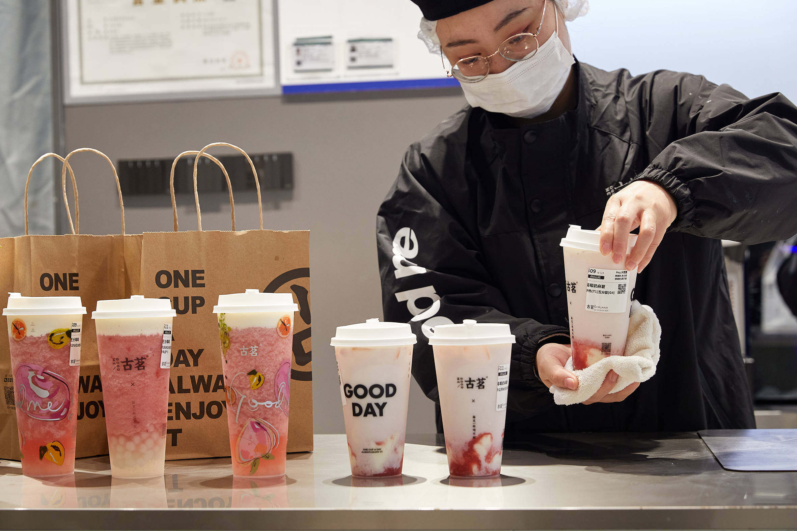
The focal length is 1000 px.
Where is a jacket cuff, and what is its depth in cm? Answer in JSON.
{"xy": [674, 191], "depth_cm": 117.8}
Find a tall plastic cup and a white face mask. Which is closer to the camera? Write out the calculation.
Tall plastic cup: pixel (257, 377), depth ≈ 110.0 cm
White face mask: pixel (525, 83), depth ≈ 146.3 cm
Depths: 110.0 < 146.3
Answer: tall plastic cup
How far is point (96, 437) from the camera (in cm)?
128.2
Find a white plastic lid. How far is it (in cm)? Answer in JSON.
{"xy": [375, 334], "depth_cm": 107.9}
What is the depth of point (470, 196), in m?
1.530
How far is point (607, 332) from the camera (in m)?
1.138
